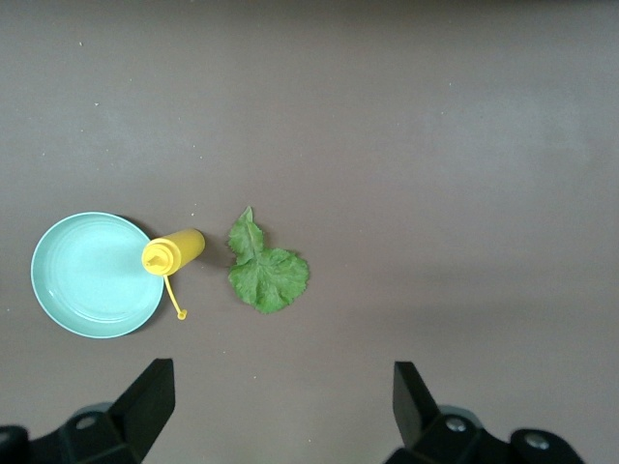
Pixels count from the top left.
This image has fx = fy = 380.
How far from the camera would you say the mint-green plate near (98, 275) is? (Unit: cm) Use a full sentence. Relative to the camera, the mint-green plate near (98, 275) sits at a depth of 58.7 cm.
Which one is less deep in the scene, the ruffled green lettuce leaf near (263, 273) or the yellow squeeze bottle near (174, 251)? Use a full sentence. Of the ruffled green lettuce leaf near (263, 273) and the yellow squeeze bottle near (174, 251), the shallower in depth is the yellow squeeze bottle.
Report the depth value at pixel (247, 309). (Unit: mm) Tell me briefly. The z-distance from the camera to pixel (247, 309) is 614 mm.
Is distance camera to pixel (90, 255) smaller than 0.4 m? No
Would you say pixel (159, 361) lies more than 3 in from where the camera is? Yes
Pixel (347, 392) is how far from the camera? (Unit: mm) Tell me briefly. Measured from the camera, pixel (347, 392) is 642 mm away.
